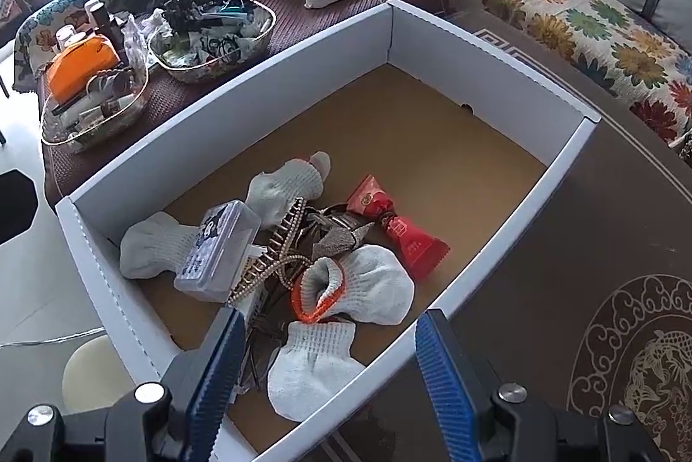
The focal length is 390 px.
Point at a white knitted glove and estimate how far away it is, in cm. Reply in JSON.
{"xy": [368, 287], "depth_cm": 32.5}
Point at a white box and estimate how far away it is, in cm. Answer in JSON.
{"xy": [522, 104], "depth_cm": 40.5}
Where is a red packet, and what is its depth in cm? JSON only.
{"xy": [420, 253], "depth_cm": 35.1}
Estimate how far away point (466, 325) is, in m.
0.345
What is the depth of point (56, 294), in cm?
100.6
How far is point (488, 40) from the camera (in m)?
0.583
